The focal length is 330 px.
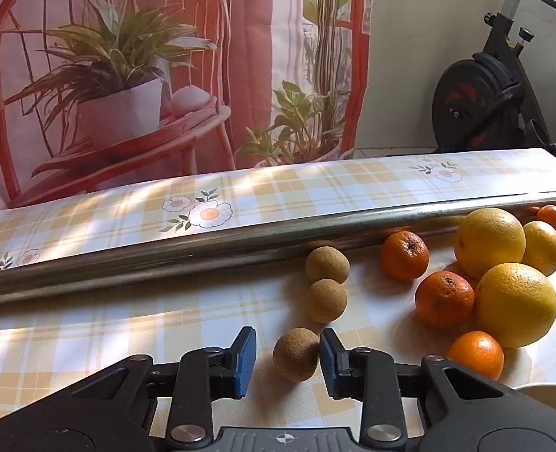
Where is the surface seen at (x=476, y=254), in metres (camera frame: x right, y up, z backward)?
(0.137, -0.017, -0.201)

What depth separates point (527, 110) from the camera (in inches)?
31.36

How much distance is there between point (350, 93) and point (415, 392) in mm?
876

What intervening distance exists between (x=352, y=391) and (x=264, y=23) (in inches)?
25.40

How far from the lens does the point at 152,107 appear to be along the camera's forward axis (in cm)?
47.5

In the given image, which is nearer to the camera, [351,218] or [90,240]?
[351,218]

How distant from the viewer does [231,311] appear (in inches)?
7.99

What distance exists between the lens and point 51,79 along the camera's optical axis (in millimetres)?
336

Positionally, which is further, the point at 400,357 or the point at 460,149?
the point at 460,149

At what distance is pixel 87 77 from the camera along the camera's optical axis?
37.5 centimetres

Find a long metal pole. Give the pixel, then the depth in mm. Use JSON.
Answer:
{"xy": [159, 258], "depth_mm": 209}

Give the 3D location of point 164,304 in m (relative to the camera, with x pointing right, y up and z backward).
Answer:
(-0.074, -0.050, -0.206)

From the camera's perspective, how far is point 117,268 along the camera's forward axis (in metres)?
0.205

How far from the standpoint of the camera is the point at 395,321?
19.5 cm

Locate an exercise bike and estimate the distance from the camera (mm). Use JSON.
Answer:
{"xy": [493, 89], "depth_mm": 897}

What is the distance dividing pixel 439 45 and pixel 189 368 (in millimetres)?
1525

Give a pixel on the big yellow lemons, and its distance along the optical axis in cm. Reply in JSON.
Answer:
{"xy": [516, 305], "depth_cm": 14.9}

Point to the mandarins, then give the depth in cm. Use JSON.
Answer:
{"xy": [444, 299], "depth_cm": 17.3}

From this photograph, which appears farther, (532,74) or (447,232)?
(532,74)

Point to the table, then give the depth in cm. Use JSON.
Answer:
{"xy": [70, 356], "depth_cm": 17.0}

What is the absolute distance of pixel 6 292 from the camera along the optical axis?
187 mm

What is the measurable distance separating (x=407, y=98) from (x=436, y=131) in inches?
7.41
